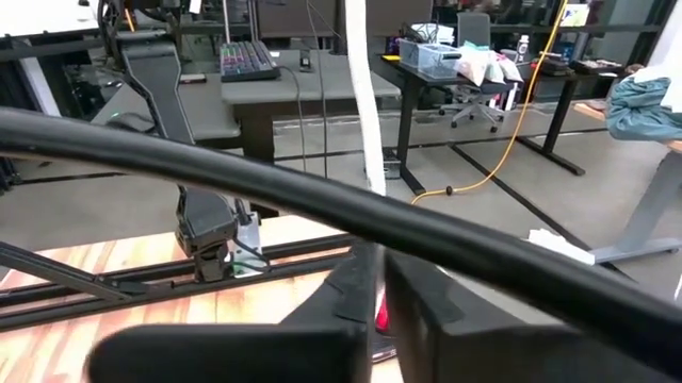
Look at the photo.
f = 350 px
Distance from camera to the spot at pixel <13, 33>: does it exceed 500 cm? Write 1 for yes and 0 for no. 0
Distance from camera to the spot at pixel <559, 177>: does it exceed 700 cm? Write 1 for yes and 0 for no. 0
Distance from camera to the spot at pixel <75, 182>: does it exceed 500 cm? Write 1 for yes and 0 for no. 0
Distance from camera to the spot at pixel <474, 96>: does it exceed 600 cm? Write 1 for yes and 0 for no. 0
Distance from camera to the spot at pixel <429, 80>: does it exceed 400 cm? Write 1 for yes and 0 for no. 0
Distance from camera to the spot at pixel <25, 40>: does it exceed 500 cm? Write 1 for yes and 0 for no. 0
